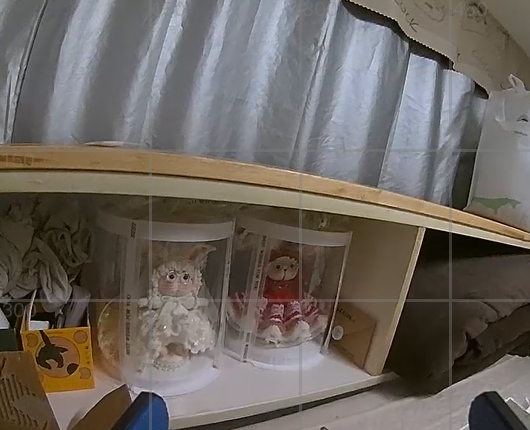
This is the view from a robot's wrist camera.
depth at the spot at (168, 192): 0.307 meters.
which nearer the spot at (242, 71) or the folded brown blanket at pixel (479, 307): The folded brown blanket at pixel (479, 307).
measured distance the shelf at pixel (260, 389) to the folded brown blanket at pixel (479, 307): 0.366 meters.
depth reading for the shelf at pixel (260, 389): 0.442 meters.
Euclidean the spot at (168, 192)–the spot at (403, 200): 0.287 meters.
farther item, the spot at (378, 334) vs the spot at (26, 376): The spot at (378, 334).
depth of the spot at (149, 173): 0.297 meters.
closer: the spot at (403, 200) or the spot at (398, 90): The spot at (403, 200).
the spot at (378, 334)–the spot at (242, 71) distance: 0.511 meters.
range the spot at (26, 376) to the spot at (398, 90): 0.882 meters.
